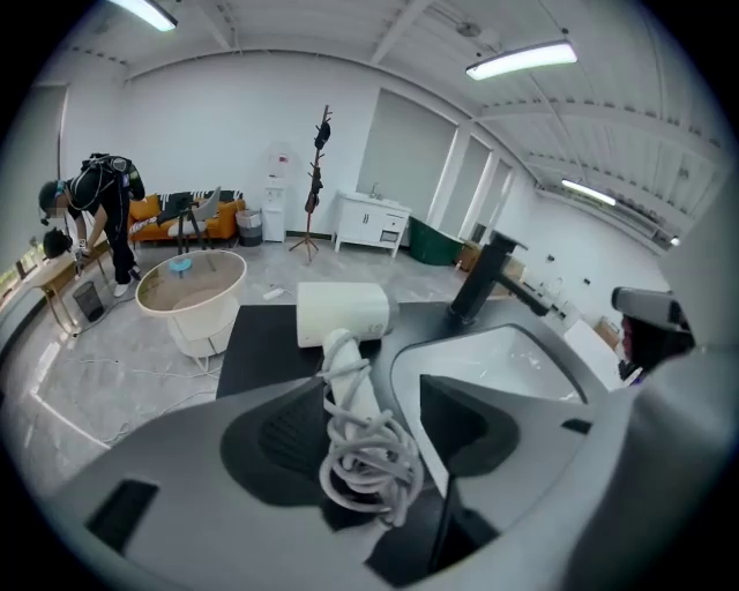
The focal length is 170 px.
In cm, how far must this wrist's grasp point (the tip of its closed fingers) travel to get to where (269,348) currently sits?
14.1

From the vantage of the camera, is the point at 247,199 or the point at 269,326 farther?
the point at 247,199

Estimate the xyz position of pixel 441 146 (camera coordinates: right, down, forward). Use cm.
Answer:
(120.3, -251.3, 227.8)

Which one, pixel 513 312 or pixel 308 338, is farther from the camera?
pixel 513 312

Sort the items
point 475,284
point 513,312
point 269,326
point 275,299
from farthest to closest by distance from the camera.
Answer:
point 275,299 → point 513,312 → point 475,284 → point 269,326

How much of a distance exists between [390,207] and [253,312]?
237.0 centimetres

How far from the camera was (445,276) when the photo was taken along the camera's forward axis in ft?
8.483

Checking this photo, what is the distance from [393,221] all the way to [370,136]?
4.215ft

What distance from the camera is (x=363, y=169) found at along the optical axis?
2210 millimetres

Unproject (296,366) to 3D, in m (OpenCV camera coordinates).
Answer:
(-0.079, 0.077, 0.171)

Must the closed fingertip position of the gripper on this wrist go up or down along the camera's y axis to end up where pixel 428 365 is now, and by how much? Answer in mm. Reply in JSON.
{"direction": "down", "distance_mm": 47}

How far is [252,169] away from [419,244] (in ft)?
8.619

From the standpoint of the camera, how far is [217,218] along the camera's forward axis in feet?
4.810

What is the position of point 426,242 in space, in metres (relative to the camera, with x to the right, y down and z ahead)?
(0.876, -0.809, 2.567)

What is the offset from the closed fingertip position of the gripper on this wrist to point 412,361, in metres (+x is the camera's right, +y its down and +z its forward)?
(0.049, 0.036, 0.111)

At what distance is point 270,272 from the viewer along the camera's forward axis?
1.563 meters

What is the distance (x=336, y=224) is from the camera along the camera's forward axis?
2330 mm

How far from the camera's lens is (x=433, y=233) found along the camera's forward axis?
2456mm

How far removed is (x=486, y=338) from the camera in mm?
307

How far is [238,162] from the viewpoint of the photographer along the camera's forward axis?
1.580 metres

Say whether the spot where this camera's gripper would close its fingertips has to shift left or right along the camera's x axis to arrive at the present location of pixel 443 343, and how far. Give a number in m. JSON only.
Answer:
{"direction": "right", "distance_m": 0.110}

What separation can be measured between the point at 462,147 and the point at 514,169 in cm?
166.0

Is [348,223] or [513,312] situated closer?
[513,312]

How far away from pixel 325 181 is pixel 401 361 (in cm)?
261.7

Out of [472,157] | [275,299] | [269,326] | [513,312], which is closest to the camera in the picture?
[269,326]

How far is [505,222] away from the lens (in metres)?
3.419

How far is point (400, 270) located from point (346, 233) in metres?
0.870
